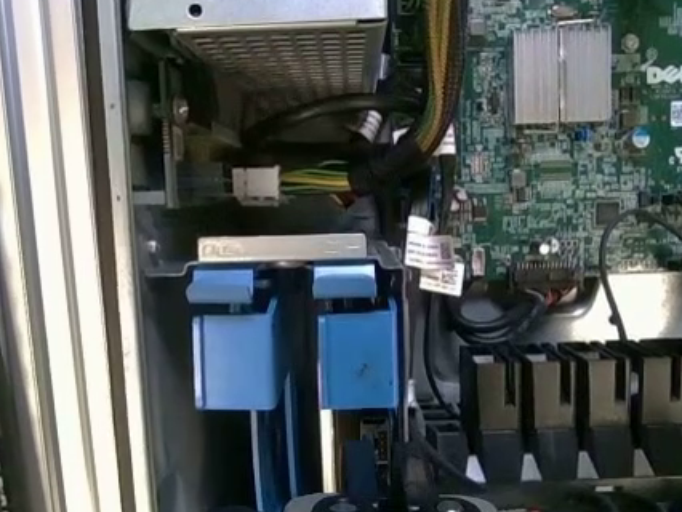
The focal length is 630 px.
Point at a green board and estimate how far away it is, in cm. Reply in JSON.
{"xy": [540, 189], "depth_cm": 30.0}
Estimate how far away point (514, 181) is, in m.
0.297
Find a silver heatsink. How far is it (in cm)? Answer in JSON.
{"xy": [562, 61], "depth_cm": 28.5}
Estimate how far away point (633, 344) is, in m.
0.252
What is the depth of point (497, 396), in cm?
23.6
